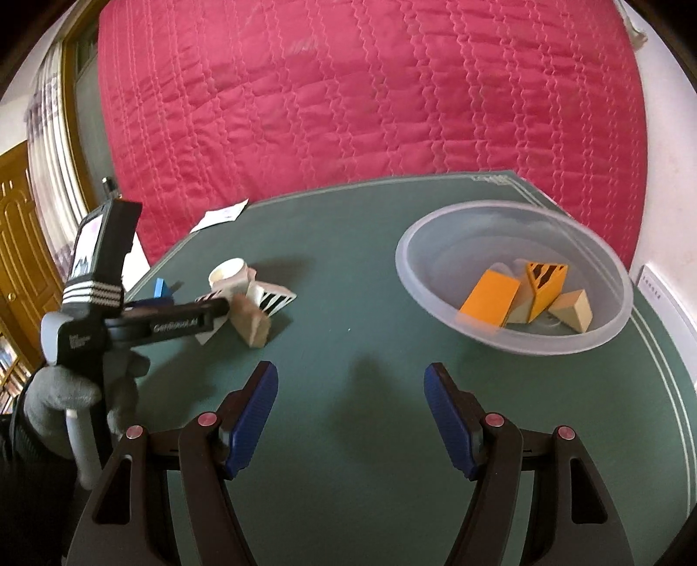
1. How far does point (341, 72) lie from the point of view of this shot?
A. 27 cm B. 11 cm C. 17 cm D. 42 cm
D. 42 cm
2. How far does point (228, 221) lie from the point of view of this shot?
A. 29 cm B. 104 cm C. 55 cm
C. 55 cm
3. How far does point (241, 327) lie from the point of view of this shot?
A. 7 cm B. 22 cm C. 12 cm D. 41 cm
B. 22 cm
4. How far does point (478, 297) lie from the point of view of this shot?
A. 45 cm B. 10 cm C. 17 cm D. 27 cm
C. 17 cm
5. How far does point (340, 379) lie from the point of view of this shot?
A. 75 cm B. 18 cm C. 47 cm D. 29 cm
B. 18 cm
